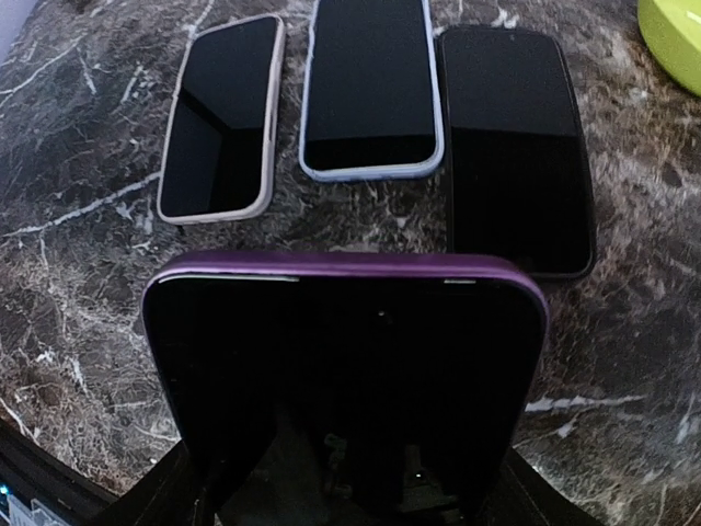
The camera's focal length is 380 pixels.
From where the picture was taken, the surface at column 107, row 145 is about 9.9in away.
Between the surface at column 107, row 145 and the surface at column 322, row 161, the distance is 7.6in.
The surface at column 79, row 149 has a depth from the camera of 10.3in.
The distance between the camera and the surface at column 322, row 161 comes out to 7.4in.
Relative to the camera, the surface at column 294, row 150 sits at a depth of 8.2in.
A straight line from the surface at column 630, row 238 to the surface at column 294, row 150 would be 7.6in long.
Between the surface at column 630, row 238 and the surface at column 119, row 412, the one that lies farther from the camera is the surface at column 119, row 412.
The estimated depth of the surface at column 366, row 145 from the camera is 7.2in.
